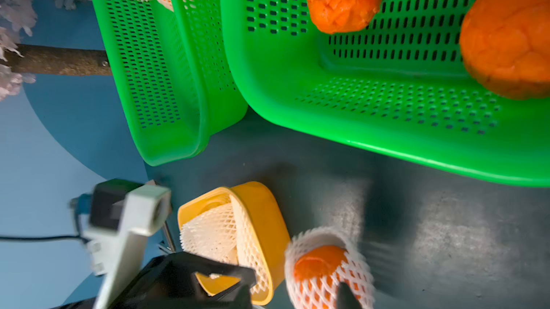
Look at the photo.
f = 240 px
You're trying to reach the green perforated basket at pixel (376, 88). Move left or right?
Right!
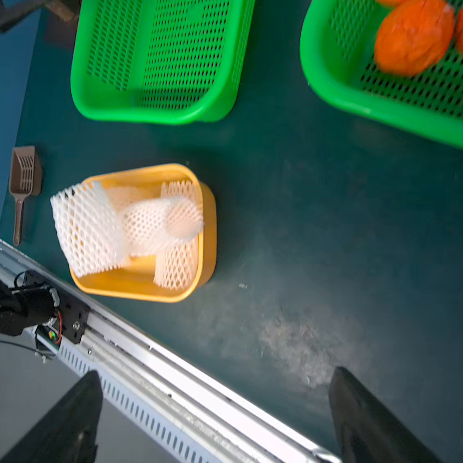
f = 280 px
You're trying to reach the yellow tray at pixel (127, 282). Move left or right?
Left!
